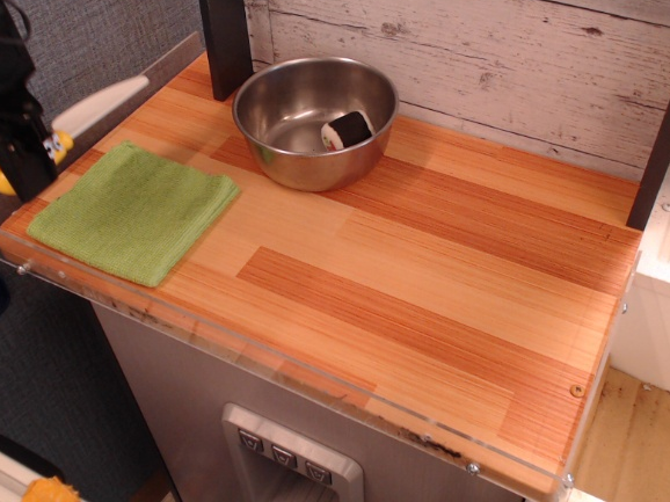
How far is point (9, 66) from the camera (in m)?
0.387
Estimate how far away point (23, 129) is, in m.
0.387
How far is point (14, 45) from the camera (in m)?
0.387
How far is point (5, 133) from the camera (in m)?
0.379
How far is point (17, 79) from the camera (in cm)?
39.2
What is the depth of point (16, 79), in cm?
39.2
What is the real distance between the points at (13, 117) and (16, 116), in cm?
0.3
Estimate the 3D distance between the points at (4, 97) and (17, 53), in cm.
2.9
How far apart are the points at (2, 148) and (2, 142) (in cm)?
0.4
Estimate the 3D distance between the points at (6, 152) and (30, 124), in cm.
2.4
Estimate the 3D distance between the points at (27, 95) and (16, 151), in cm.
3.2
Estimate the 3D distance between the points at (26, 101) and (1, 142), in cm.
2.6
